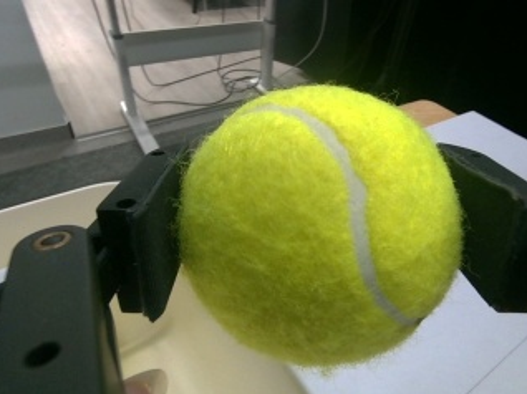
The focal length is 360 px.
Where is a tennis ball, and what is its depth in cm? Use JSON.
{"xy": [320, 222], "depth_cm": 7.3}
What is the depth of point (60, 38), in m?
2.531
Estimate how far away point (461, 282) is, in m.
0.362
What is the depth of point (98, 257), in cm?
7.7
